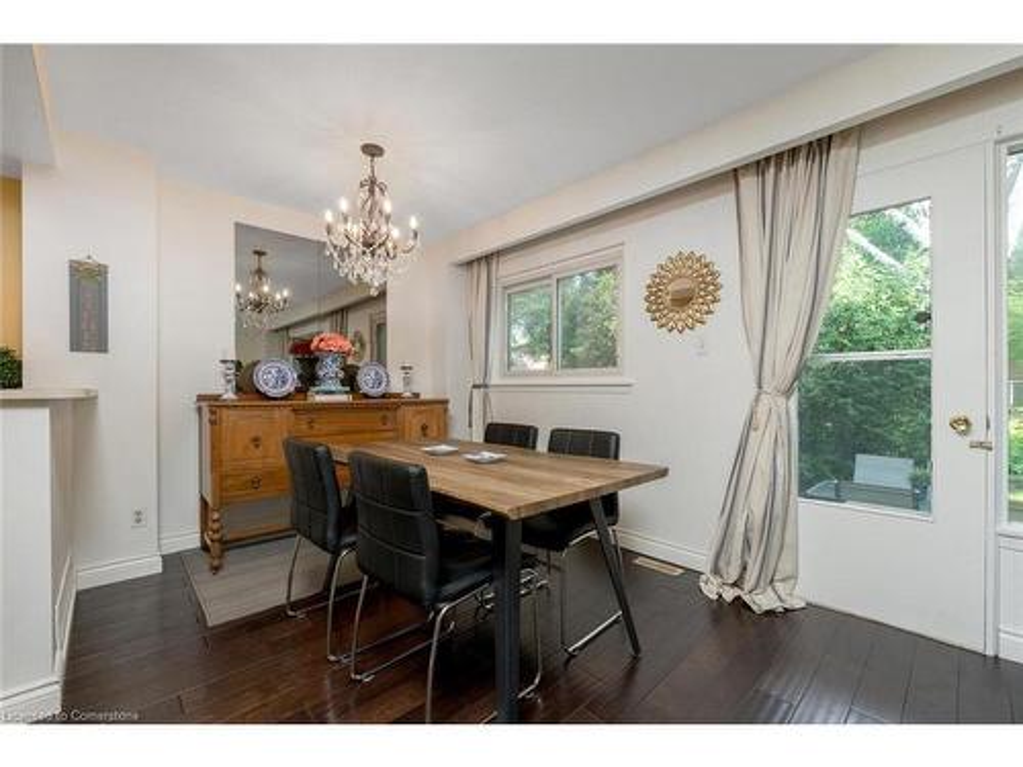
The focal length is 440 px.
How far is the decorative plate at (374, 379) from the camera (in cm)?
364.8
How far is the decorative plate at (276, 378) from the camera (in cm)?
303.1
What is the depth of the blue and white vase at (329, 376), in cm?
331.2
